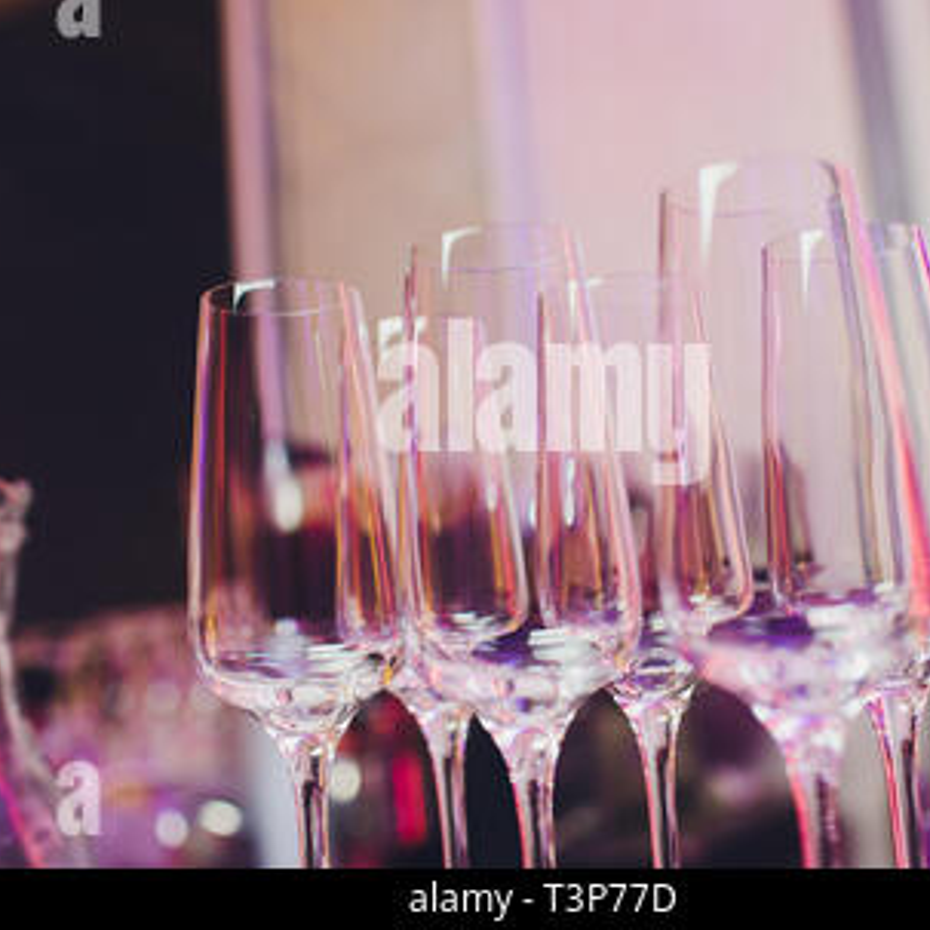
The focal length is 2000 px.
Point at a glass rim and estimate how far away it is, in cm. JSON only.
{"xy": [735, 167], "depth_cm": 56.8}
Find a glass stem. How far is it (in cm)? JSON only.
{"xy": [903, 768], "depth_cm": 57.5}
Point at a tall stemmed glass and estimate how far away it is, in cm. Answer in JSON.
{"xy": [796, 455], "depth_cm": 53.4}
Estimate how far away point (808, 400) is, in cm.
53.5
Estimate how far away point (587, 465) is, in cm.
57.5
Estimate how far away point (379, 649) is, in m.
0.604
